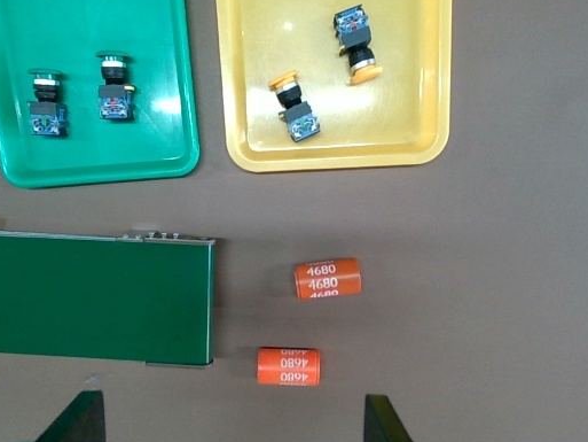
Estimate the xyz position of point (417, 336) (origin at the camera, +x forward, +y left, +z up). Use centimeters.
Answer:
(60.1, -16.7, -15.7)

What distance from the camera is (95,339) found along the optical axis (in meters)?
0.518

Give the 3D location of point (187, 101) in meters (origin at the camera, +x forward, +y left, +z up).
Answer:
(0.538, 0.130, 0.144)

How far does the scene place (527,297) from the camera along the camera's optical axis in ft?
1.955

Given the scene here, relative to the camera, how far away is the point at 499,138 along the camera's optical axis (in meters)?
0.566

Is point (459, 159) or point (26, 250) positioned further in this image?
point (459, 159)

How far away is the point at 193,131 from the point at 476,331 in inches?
17.82

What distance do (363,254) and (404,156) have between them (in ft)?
0.436

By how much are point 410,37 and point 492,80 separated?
11.2 centimetres

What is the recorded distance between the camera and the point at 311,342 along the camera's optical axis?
60.0 cm

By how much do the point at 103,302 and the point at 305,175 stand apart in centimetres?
29.2

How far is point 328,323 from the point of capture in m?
0.597

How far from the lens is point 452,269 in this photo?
58.9cm

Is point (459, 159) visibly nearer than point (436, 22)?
No

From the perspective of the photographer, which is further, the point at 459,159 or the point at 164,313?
the point at 459,159

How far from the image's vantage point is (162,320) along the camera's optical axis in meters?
0.522

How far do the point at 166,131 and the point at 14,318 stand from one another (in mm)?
296

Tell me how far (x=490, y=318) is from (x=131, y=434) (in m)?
0.528

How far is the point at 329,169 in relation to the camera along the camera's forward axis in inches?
21.68

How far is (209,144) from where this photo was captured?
0.559 m

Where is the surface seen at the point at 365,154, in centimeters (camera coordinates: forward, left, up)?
(55.2, -8.6, 8.1)
